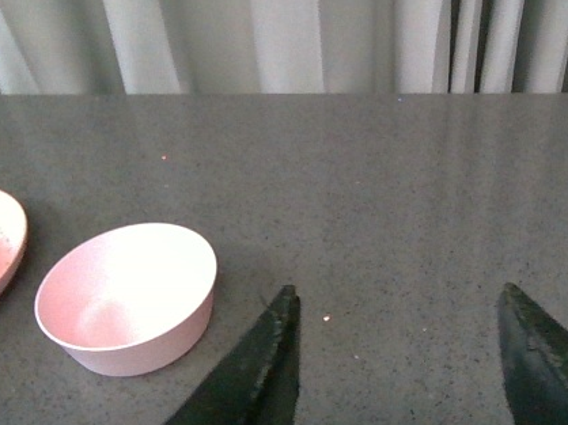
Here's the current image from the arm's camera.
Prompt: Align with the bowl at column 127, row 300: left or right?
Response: The answer is left.

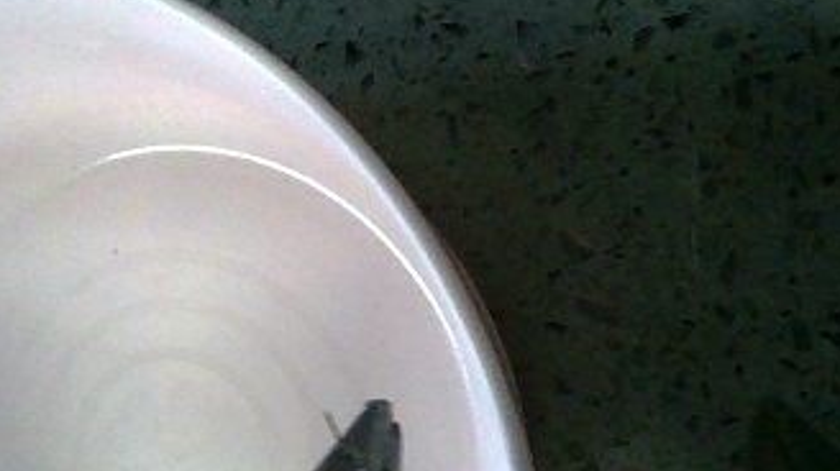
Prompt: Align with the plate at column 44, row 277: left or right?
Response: The answer is left.

